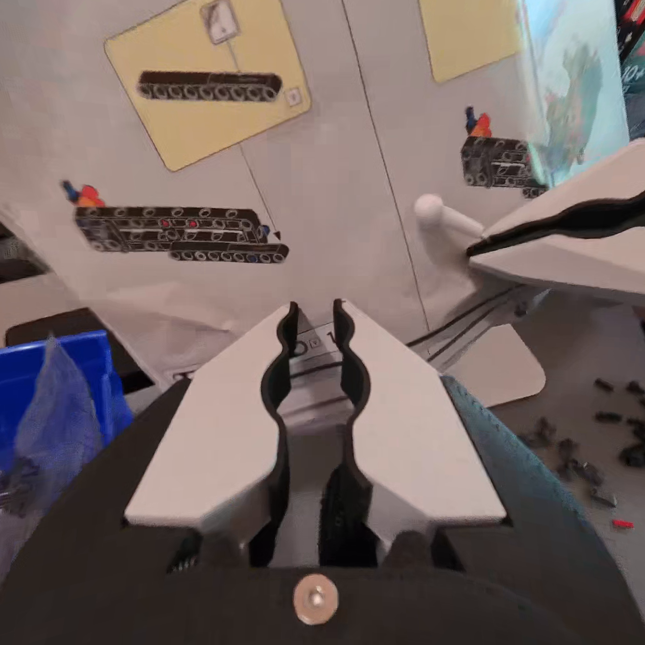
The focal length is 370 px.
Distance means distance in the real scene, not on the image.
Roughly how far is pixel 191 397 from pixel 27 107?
0.111m

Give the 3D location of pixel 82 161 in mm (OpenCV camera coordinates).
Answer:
(-80, -53, 126)

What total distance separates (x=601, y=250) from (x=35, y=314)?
44.4 centimetres

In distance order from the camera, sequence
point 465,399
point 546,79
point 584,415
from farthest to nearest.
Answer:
point 584,415 → point 546,79 → point 465,399

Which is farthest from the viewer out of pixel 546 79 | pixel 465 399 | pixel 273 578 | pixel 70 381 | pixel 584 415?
pixel 584 415

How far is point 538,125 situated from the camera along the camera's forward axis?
0.150 m

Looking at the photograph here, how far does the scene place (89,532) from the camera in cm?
5.8

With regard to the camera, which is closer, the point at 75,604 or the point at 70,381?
the point at 75,604

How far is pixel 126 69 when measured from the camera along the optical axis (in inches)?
4.67

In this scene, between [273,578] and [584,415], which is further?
[584,415]

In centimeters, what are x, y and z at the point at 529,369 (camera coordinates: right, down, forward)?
(21.8, 5.1, 38.5)

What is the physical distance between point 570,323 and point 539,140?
0.362 meters

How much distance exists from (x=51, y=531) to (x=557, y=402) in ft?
1.377

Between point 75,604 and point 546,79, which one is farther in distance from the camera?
point 546,79

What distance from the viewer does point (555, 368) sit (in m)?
0.394

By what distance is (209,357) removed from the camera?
157 millimetres

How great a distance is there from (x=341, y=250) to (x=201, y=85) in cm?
7.0

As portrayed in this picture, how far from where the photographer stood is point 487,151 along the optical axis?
0.145 metres

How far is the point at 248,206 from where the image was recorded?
0.135 meters

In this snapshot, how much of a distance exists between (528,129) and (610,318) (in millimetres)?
413

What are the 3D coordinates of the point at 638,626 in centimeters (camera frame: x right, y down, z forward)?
(4.3, 4.2, 4.8)

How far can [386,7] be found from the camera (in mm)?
125

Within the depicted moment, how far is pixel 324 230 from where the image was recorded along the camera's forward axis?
14.0 centimetres
